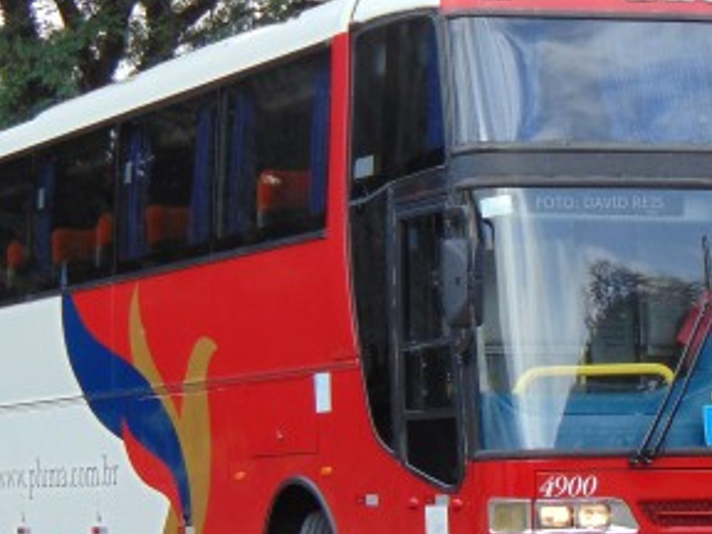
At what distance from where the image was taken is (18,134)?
2041cm

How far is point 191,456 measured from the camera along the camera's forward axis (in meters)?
17.2

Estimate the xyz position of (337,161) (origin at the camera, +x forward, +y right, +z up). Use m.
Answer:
(14.82, -0.10, 0.55)

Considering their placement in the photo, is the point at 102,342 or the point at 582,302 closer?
the point at 582,302

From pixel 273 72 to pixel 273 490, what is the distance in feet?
7.73

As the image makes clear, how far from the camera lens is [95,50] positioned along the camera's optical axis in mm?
27645

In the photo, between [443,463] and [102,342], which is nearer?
[443,463]

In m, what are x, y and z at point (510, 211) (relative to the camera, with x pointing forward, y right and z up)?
(13.48, 0.74, 0.27)

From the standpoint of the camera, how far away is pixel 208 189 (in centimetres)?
1674

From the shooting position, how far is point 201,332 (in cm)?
1686

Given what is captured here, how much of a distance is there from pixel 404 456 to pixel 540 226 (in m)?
1.44

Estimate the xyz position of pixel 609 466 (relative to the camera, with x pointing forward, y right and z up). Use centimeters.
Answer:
(1331, 121, -95)

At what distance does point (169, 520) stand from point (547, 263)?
492 cm

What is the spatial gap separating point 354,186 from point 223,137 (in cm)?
209

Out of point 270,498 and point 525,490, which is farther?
point 270,498

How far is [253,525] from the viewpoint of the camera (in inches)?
637

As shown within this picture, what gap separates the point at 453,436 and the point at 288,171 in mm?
2521

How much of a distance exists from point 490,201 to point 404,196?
27.6 inches

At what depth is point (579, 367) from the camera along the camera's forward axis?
527 inches

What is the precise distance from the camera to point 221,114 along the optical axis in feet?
54.5

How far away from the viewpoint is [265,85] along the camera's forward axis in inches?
629
